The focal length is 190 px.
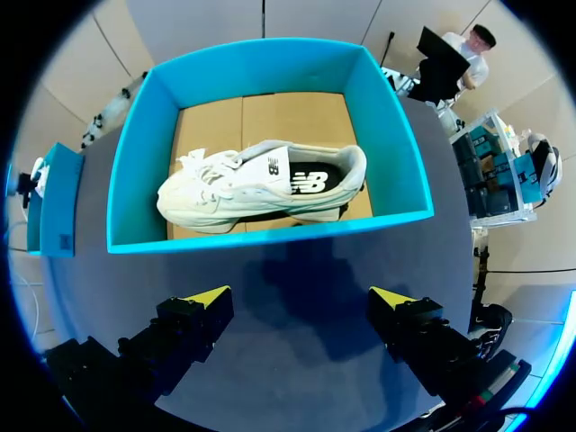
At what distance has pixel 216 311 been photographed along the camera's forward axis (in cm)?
8.3

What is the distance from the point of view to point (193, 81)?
0.752ft

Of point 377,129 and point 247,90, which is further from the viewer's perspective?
point 247,90

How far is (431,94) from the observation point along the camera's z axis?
2.392 feet

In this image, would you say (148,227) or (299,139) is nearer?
(148,227)

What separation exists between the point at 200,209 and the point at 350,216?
0.742ft

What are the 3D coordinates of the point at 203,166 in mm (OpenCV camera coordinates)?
(-112, -63, 193)

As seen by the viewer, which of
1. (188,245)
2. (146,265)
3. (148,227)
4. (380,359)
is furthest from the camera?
(380,359)

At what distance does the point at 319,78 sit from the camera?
0.29 metres

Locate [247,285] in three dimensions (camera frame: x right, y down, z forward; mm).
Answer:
(-83, 100, 275)

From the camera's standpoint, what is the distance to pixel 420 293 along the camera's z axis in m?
0.30

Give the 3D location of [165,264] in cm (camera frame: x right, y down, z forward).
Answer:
(-23.5, 7.4, 26.1)

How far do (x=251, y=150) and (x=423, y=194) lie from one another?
19.8 cm

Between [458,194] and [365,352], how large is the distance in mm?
422

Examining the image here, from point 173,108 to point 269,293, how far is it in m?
0.40

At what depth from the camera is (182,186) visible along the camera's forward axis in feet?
0.71

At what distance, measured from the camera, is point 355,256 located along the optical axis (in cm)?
30.0

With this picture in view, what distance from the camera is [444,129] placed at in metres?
0.38

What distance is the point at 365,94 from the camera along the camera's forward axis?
0.25m

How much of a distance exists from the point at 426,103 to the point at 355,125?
1.069ft

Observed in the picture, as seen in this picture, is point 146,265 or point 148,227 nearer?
point 148,227

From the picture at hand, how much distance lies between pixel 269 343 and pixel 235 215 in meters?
0.22

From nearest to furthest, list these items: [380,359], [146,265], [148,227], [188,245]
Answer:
1. [188,245]
2. [148,227]
3. [146,265]
4. [380,359]
